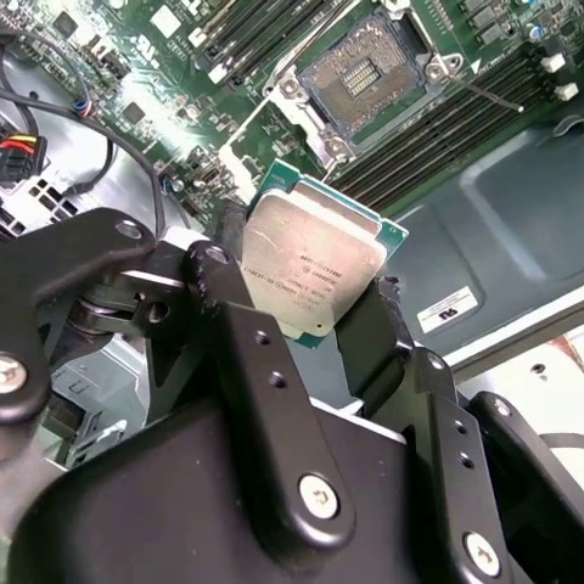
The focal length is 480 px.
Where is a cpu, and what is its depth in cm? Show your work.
Pixel: (313, 260)
Edges: (245, 223), (361, 291)
Apparent span = sqrt((361 - 245)^2 + (291 - 223)^2) = 134 px
Physical span ≈ 4.1 cm
Distance = focal length * physical span / apparent span = 480 * 4.1 / 134 = 14.7 cm
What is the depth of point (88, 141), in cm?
32.4
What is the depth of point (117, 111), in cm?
29.9
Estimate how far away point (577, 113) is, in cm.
28.1
